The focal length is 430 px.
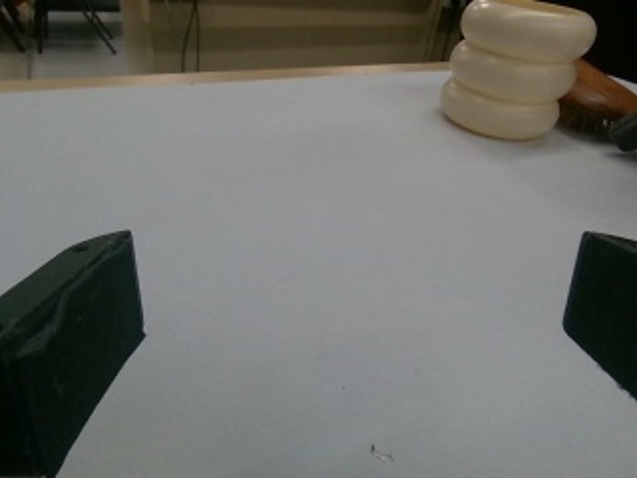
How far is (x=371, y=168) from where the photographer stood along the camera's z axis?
0.307 metres

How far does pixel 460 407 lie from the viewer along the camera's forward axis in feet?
0.522

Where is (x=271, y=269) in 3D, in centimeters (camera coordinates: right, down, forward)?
(-2.3, 1.5, 20.7)

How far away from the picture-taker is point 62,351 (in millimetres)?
62

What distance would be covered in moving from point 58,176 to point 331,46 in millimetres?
1627

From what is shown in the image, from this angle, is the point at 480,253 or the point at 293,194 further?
the point at 293,194

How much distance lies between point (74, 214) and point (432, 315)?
0.619ft

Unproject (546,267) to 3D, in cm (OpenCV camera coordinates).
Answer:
(12.2, 1.6, 23.5)

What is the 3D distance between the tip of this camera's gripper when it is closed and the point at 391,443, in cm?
7.6

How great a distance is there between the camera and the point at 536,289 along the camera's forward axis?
21.9 centimetres

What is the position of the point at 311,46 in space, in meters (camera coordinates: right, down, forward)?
(-0.028, -0.741, 1.661)

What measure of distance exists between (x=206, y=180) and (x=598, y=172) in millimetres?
305

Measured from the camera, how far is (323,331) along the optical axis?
18.1cm

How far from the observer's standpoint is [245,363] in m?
0.162

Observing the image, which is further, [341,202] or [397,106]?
[397,106]

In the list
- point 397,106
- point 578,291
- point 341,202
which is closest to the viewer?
point 578,291

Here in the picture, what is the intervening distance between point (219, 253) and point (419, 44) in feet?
6.335

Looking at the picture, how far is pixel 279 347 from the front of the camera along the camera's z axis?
0.560 feet

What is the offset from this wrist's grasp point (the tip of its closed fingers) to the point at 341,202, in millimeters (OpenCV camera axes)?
(7, -24, 154)

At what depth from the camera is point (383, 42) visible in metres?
1.790

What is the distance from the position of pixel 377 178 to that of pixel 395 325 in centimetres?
13.5

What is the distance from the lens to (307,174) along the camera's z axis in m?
0.289

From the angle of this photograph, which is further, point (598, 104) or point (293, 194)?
point (598, 104)

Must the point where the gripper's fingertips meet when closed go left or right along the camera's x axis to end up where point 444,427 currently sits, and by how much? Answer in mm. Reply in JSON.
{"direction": "right", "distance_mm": 37}

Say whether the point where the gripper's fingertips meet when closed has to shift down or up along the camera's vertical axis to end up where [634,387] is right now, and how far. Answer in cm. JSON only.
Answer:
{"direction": "down", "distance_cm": 2.6}

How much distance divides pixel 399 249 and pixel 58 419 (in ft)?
0.623

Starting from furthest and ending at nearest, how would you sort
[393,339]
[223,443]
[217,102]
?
[217,102] → [393,339] → [223,443]
